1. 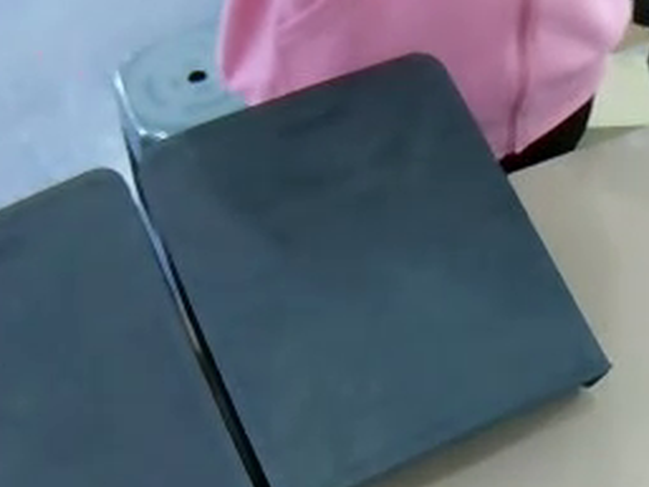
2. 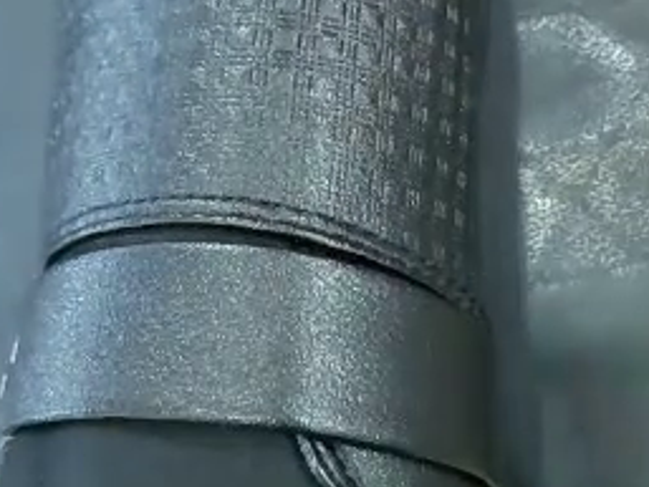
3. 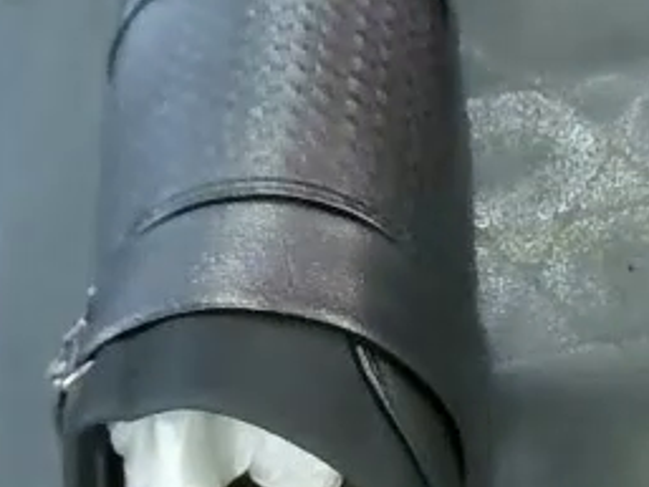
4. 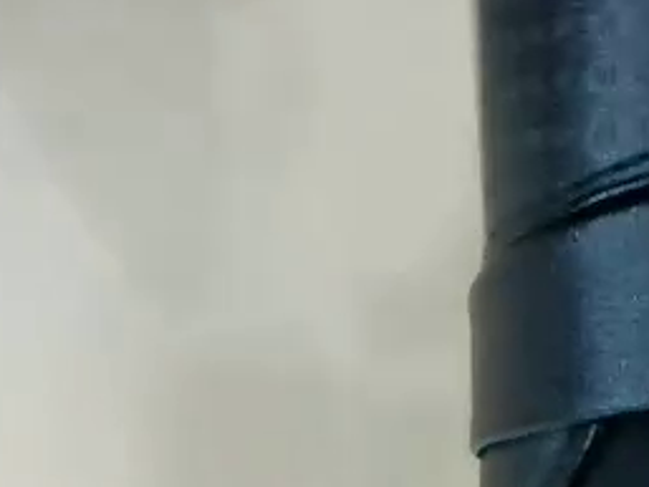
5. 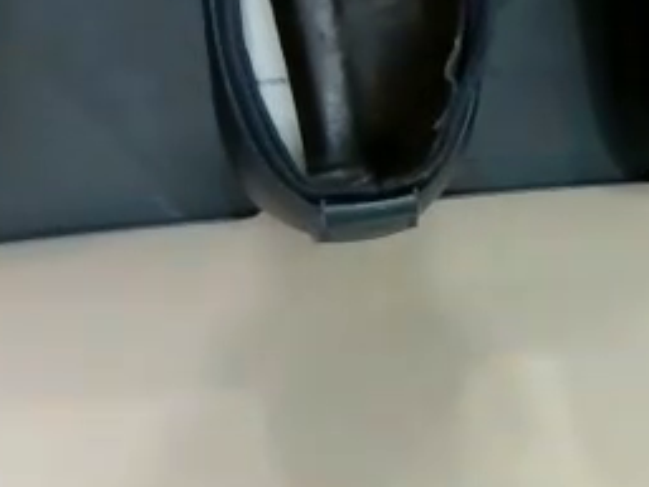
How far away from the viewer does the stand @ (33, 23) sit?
302 mm

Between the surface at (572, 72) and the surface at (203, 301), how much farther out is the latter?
71 mm

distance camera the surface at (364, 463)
368 mm

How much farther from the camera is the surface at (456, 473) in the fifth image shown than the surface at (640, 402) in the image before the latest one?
277 mm

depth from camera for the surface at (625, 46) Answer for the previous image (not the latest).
98 mm

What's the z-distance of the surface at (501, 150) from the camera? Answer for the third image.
225 mm

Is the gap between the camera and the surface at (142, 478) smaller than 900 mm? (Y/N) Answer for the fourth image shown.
Y

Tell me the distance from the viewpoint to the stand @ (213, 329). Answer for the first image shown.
533 mm

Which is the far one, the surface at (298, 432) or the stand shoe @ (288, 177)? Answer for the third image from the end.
the stand shoe @ (288, 177)

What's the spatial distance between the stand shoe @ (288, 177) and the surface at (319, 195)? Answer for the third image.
7 mm

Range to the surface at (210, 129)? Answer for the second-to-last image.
323 mm

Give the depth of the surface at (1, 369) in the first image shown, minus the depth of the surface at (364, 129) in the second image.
410 mm

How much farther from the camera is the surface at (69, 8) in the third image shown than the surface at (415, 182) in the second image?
144 mm

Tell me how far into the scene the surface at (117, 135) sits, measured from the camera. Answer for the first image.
2174 mm

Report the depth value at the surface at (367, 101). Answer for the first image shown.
599 mm

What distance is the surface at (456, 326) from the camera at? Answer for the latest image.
370 mm

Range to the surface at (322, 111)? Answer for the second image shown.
111 mm

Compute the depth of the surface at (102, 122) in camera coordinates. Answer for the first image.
2214 mm

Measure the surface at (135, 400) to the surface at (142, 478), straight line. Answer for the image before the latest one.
34 mm

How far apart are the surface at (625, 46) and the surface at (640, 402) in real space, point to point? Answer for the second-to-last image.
40 mm

